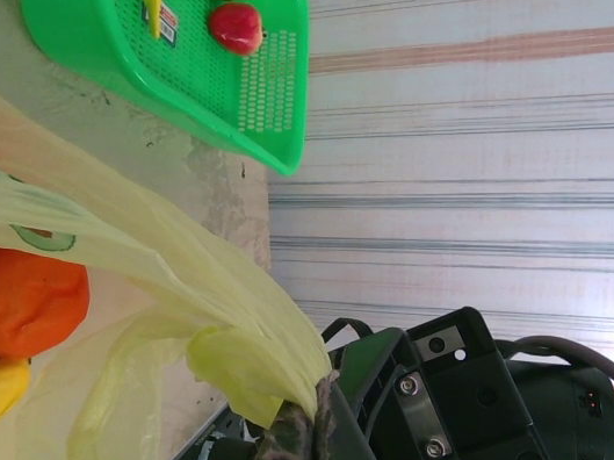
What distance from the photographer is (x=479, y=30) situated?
68.0 centimetres

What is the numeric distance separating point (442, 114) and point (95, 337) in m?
0.583

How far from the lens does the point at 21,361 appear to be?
26.7 centimetres

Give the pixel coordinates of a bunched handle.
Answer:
(257, 359)

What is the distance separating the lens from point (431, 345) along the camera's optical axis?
6.97 inches

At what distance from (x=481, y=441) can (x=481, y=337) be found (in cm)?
3.7

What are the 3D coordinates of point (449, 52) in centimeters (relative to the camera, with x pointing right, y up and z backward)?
(21.7, 26.9, -69.5)

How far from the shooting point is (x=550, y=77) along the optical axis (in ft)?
2.177

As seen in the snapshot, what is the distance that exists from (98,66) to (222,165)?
0.947ft

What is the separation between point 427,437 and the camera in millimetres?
148

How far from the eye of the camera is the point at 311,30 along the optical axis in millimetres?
747

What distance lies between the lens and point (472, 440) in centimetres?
15.6

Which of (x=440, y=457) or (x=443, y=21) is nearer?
(x=440, y=457)

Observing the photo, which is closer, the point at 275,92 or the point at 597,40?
the point at 275,92

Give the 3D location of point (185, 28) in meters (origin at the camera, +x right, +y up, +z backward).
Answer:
(-0.131, 0.216, -0.489)

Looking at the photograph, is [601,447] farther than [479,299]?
No

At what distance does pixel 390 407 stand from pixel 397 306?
0.641m

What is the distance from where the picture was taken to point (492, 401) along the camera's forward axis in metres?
0.158
